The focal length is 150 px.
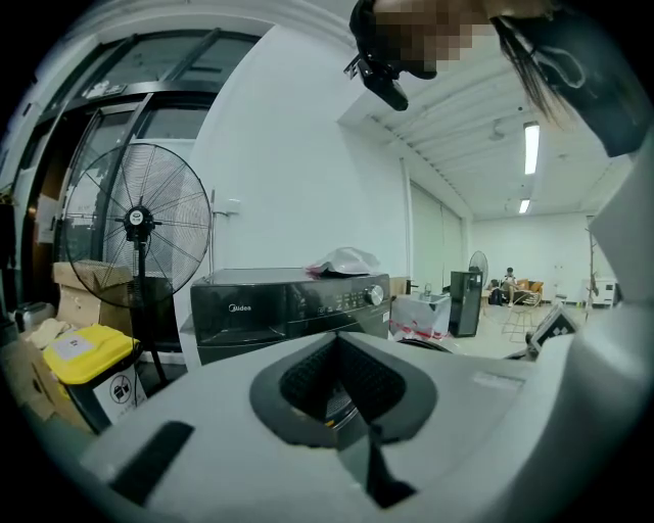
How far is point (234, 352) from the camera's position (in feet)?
0.902

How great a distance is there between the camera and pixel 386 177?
5.484 feet

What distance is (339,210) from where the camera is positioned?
131.6cm

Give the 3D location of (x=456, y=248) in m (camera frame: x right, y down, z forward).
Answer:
(3.478, -0.289, 3.545)

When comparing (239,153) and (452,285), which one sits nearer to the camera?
(239,153)

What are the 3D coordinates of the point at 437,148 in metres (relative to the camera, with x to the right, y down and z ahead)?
(1.605, -1.647, 1.716)

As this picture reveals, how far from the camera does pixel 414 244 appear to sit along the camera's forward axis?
2.237 meters

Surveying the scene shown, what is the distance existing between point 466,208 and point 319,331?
5.393 meters

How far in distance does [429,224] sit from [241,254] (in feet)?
9.872

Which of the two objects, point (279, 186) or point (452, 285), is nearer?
point (279, 186)

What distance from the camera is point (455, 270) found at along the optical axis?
3497 millimetres

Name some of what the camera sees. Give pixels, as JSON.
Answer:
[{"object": "standing fan", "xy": [134, 221]}]

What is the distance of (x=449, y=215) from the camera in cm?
324.1

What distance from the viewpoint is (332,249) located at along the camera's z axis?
1.282 metres

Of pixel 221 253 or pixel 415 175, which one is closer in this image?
pixel 221 253

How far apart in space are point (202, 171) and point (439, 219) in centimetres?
384.8

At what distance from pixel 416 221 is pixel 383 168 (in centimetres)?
110.3

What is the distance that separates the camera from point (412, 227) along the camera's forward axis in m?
1.893
